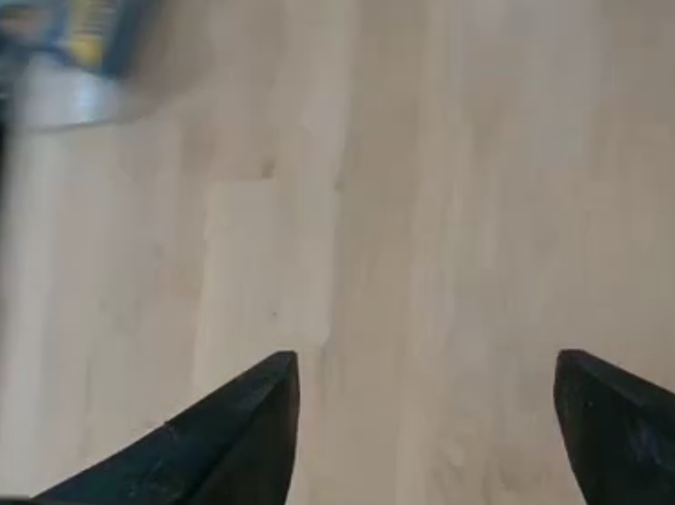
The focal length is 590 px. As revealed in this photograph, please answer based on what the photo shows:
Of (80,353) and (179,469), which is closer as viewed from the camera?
(179,469)

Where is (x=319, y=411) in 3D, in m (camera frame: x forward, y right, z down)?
(0.327, -0.010, 0.089)

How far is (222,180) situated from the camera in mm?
380

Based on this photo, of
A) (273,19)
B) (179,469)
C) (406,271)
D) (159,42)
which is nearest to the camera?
(179,469)

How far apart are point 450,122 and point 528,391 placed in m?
0.147

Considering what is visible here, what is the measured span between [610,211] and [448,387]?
11.8 cm

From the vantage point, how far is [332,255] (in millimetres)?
338

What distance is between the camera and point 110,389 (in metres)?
0.395

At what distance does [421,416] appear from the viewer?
301 millimetres

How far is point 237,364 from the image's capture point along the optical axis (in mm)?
355

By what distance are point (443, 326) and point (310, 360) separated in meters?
0.080

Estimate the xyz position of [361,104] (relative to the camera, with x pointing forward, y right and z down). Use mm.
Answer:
(345, 14, -85)

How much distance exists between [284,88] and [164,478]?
333mm

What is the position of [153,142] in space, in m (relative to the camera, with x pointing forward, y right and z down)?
(0.411, -0.123, -0.074)

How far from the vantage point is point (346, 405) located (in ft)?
1.049

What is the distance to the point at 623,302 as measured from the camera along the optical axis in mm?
266

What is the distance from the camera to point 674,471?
0.224ft

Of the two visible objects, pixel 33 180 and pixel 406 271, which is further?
pixel 33 180

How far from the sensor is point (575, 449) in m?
0.096

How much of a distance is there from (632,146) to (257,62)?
23.0 cm

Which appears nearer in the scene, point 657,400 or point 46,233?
point 657,400

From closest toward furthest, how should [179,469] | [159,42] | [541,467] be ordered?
[179,469] → [541,467] → [159,42]

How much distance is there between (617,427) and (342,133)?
11.19 inches
